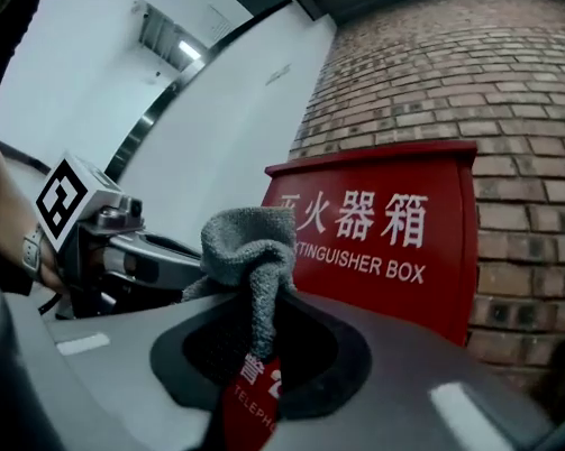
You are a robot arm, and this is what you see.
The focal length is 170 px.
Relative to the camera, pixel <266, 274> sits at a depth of 102 mm.
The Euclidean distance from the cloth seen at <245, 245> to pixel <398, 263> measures 155 mm.
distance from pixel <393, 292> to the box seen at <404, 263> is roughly 31 mm
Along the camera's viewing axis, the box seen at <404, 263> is 156 mm out.
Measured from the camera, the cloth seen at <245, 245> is 106 mm away.
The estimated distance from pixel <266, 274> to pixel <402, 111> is 623 mm.
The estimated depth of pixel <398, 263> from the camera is 160 mm.
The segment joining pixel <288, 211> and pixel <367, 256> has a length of 122 mm.
